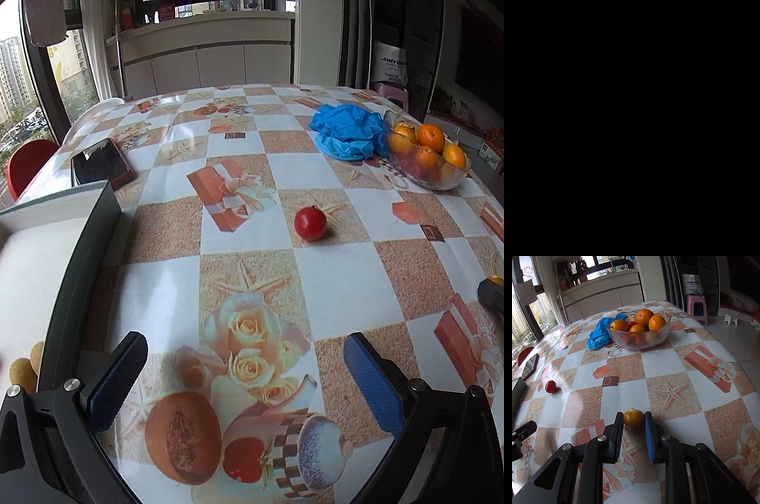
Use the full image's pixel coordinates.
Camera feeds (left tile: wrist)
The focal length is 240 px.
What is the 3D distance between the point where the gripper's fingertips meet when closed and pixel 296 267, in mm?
52

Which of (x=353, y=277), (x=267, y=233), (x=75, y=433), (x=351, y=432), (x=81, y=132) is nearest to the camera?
(x=75, y=433)

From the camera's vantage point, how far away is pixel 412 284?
143mm

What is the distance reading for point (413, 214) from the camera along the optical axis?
0.616ft

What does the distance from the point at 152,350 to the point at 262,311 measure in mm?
68

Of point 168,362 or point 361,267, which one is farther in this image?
point 361,267

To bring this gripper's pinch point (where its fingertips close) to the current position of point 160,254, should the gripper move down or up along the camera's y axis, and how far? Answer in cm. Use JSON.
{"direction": "up", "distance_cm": 4.1}

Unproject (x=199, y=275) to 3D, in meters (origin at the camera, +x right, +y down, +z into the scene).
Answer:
(-0.034, 0.015, 0.150)

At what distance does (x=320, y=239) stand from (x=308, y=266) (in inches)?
1.05

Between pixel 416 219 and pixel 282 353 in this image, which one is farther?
pixel 416 219

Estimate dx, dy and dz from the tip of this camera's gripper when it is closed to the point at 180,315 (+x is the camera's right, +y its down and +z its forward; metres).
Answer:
(-0.039, -0.004, 0.005)

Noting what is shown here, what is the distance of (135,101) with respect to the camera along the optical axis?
0.449m

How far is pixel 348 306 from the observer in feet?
0.442

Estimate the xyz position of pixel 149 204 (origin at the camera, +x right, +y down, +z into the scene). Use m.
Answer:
(-0.091, -0.043, 0.197)

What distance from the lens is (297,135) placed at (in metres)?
0.276

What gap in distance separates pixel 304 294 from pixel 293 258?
0.028 meters

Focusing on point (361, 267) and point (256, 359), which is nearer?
point (256, 359)

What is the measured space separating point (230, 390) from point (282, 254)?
9.3 centimetres

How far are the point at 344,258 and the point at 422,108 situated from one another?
240.8 cm

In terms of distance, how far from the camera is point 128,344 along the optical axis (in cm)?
8.9

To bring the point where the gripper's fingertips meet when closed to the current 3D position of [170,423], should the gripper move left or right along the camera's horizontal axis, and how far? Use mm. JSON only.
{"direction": "left", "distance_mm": 38}

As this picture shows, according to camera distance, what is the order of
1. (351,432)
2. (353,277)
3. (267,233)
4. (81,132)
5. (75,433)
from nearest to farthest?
(75,433) → (351,432) → (353,277) → (267,233) → (81,132)

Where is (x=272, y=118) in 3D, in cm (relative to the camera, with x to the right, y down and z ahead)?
(3.1, -19.9, 31.6)

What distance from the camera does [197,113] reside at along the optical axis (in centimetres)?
34.5

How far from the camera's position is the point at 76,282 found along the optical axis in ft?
0.398

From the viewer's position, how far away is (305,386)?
0.108 meters

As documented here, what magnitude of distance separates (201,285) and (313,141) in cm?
22.6
